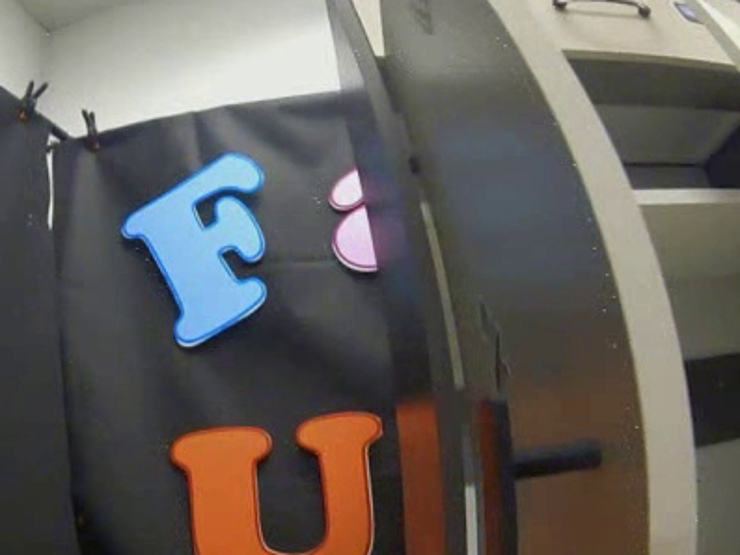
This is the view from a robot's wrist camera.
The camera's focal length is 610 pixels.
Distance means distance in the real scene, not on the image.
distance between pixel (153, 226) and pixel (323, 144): 14 in
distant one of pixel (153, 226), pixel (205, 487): pixel (153, 226)
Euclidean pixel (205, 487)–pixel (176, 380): 8 in
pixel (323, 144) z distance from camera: 44 in
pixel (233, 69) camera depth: 63 in
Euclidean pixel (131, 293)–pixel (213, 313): 6 in
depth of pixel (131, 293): 39 in
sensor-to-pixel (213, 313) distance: 39 in
